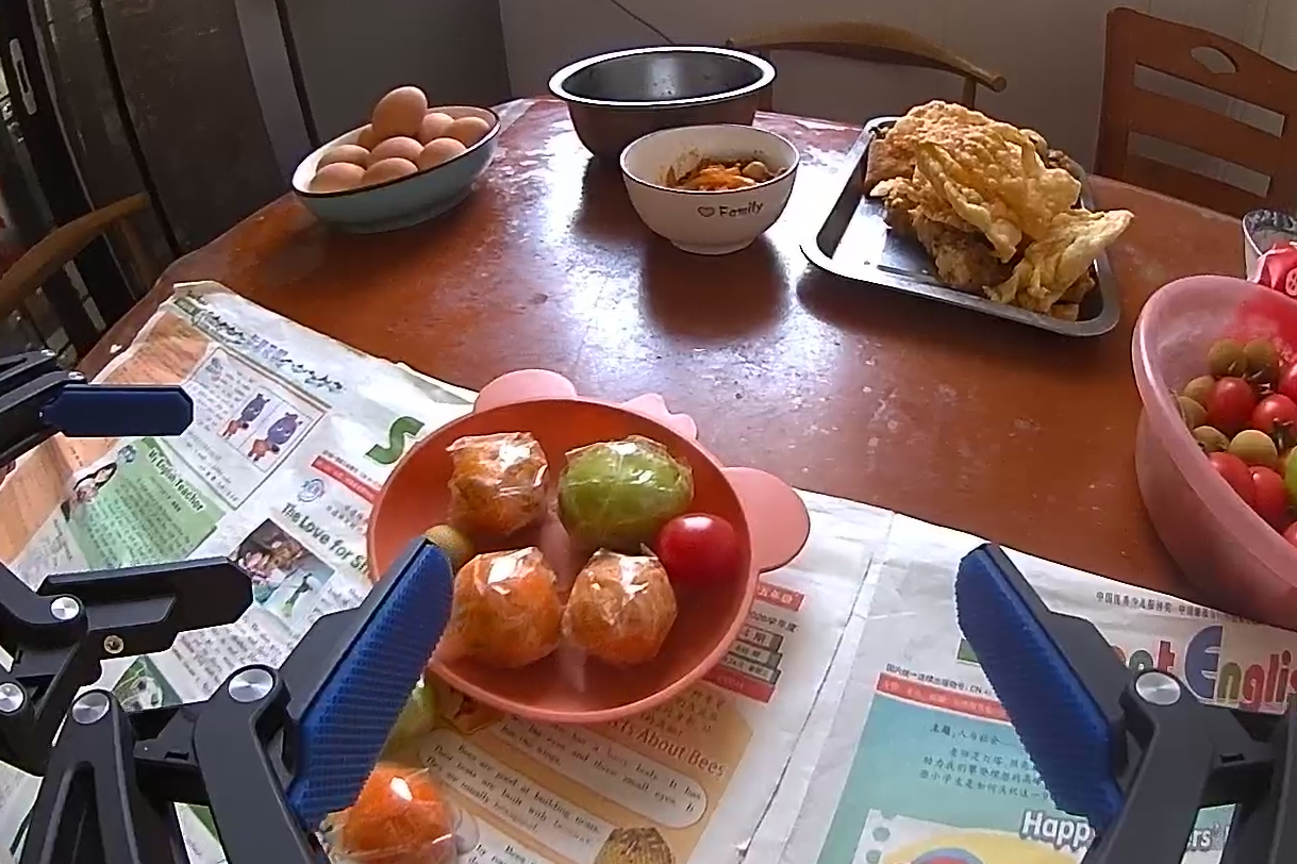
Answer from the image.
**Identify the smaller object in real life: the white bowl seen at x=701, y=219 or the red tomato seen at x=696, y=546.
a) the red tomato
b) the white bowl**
a)

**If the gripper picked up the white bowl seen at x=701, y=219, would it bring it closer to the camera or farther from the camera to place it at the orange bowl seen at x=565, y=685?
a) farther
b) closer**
b)

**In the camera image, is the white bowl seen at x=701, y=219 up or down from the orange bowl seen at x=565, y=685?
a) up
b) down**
a)

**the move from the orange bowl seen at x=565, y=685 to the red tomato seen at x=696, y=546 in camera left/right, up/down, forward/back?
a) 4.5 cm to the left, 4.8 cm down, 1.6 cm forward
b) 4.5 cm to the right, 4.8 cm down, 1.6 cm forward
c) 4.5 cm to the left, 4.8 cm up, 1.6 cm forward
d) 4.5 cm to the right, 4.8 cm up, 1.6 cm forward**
d)

